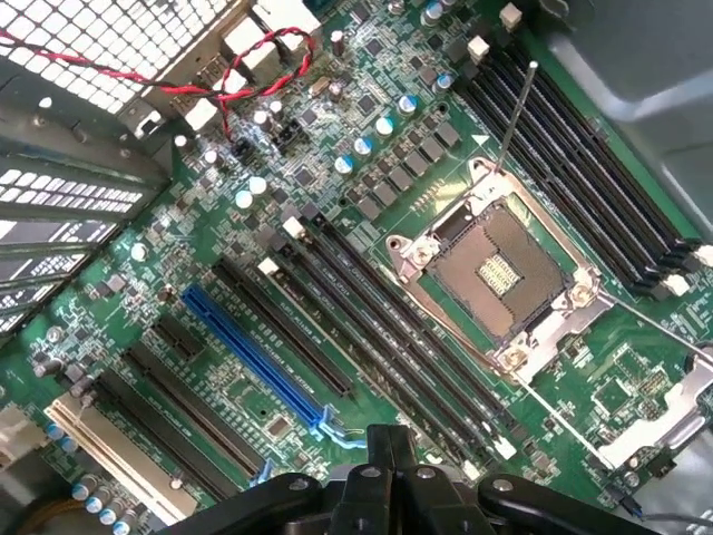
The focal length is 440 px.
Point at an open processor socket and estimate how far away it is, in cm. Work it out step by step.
Location: (501, 266)
Opposite edges: (441, 213), (559, 340)
Size in the image = √((559 − 441)² + (340 − 213)²) = 173 px
Actual size ≈ 8.9 cm
Distance from the camera = focal length × actual size ÷ size in the image = 440 × 8.9 ÷ 173 = 22.6 cm
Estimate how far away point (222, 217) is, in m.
0.216
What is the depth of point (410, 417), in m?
0.228
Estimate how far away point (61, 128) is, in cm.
14.2
